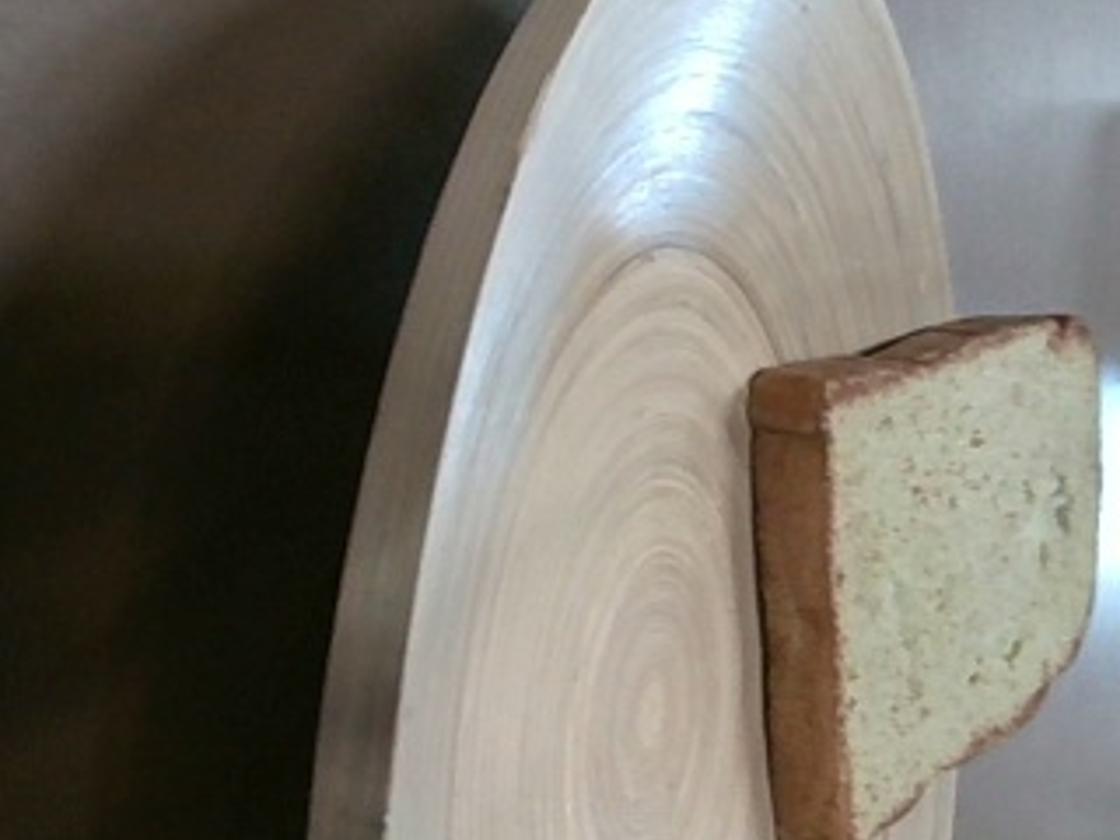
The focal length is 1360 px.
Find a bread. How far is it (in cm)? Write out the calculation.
Location: (925, 470)
Opposite edges: (919, 333), (943, 770)
Size in the image = sqrt((943 - 919)**2 + (770 - 333)**2) = 438 px
Real size ~ 10.7 cm
Distance from the camera = focal length * real size / size in the image = 1360 * 10.7 / 438 = 33.2 cm
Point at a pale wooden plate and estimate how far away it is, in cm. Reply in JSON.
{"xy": [694, 201], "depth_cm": 24.0}
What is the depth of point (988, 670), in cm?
34.2
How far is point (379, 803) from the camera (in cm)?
12.7
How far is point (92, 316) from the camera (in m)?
0.161
